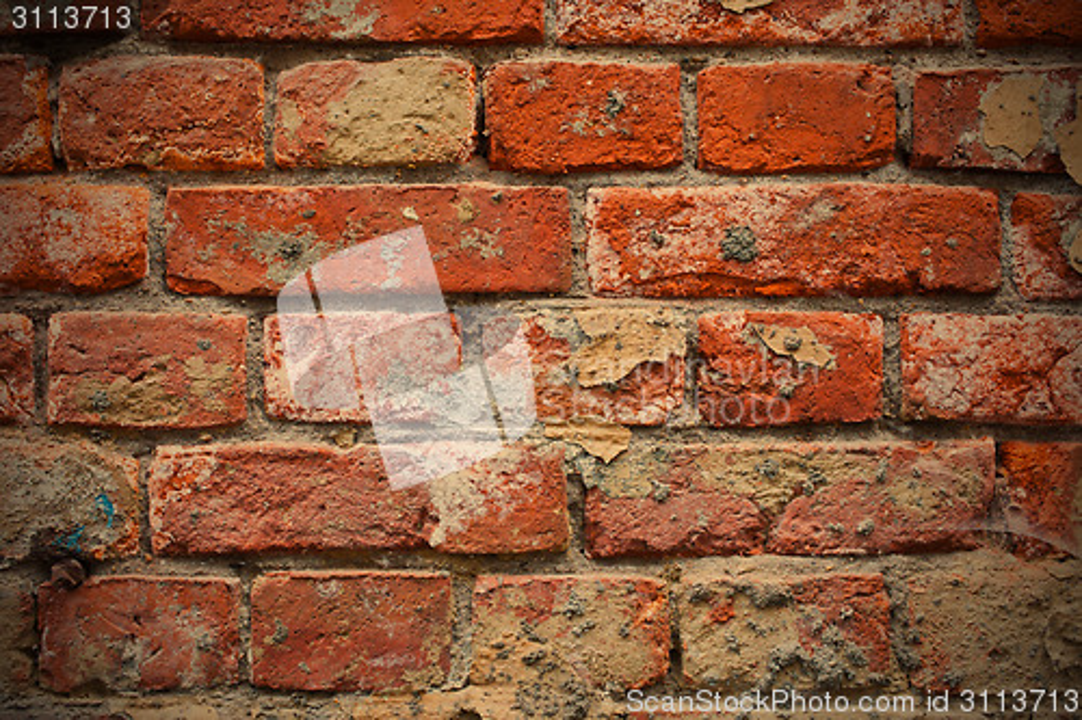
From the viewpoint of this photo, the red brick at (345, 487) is 572 millimetres away.
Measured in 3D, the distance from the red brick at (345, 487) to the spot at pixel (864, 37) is 419 millimetres.
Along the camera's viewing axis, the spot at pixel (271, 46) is 582 millimetres out.
